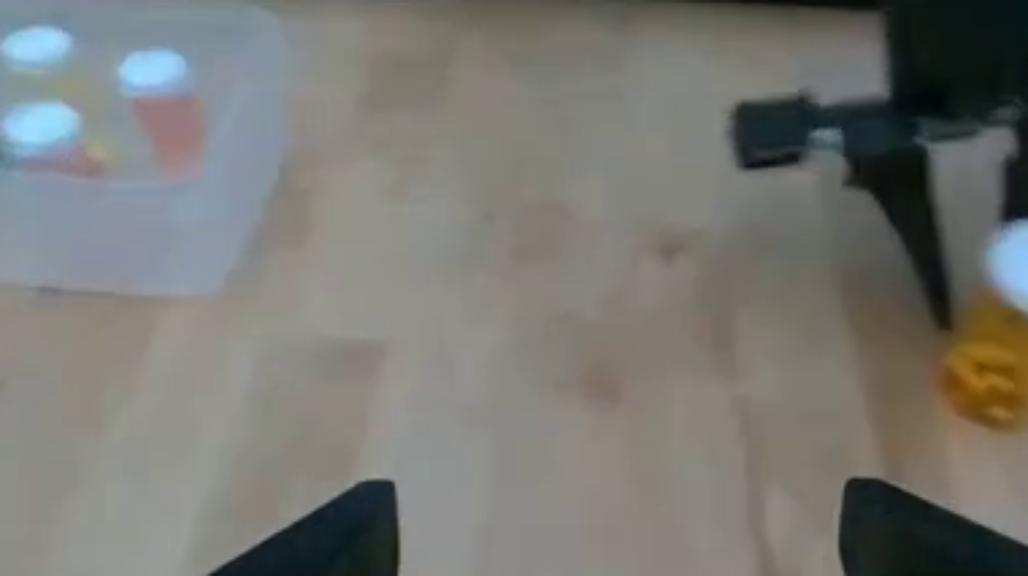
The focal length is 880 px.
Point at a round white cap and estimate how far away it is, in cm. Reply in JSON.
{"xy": [36, 50], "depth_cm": 36.7}
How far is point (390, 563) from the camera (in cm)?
10.2
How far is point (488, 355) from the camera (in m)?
0.34
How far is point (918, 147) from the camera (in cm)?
32.9
